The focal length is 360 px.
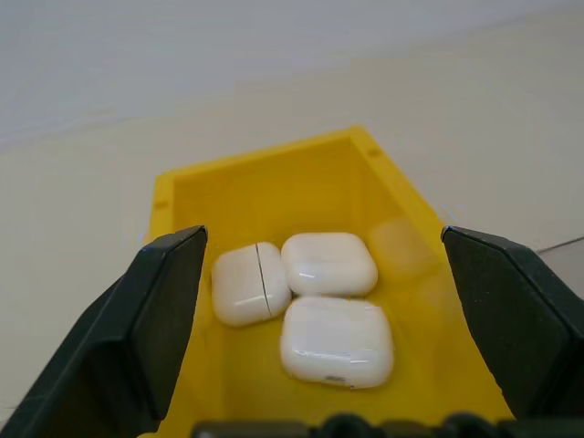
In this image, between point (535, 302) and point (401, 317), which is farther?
point (401, 317)

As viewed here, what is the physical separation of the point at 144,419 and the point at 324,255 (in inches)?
5.39

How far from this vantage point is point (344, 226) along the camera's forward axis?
21.9 cm

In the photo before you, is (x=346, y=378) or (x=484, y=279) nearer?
(x=484, y=279)

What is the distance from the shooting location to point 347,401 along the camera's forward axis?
0.16m

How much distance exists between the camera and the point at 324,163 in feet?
0.66

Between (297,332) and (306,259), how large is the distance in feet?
0.14

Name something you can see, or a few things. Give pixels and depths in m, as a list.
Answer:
- case (337, 340): 0.161 m
- bin (183, 195): 0.189 m

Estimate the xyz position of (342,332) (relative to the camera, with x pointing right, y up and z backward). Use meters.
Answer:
(0.023, -0.051, -0.163)

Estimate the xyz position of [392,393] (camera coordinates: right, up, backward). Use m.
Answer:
(0.045, -0.078, -0.159)

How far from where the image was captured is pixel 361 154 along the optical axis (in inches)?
7.20

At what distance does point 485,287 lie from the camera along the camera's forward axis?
0.08 meters

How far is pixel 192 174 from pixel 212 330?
3.16 inches

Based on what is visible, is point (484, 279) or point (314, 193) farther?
point (314, 193)

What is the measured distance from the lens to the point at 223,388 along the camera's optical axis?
6.61 inches

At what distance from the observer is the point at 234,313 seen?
18.7 cm

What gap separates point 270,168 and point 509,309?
0.14 m

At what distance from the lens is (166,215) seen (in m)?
0.17
